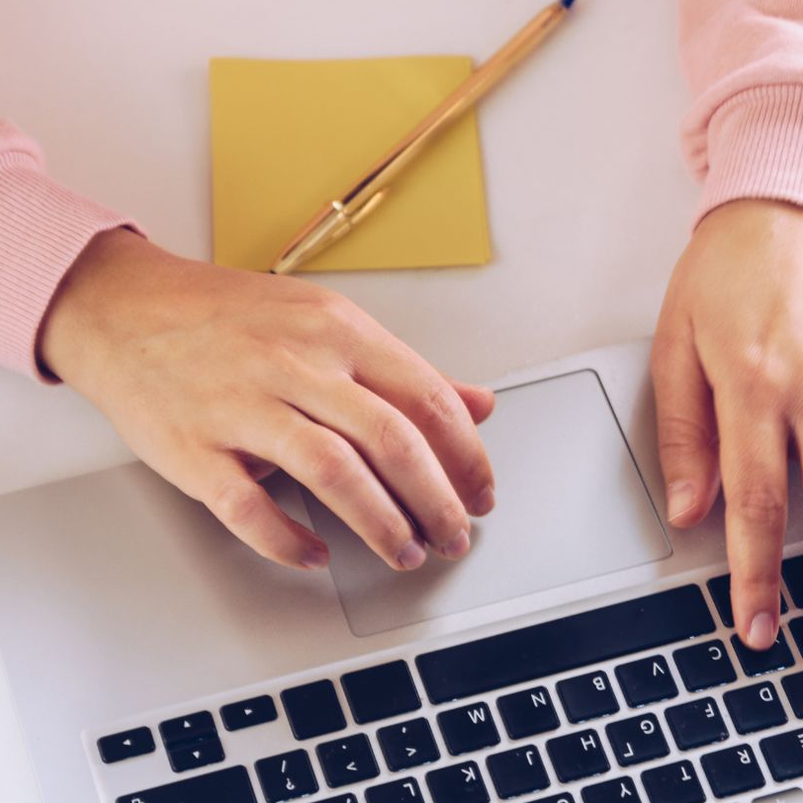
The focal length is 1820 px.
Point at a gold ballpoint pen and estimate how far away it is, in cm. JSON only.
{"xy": [415, 140], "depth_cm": 61.4}
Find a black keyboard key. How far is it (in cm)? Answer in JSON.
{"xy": [566, 642], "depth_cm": 53.1}
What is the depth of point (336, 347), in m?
0.56
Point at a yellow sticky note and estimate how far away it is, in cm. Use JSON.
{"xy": [330, 151], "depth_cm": 61.7}
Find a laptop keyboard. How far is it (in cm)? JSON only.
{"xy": [530, 751], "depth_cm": 51.7}
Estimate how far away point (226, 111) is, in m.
0.62
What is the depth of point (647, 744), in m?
0.52
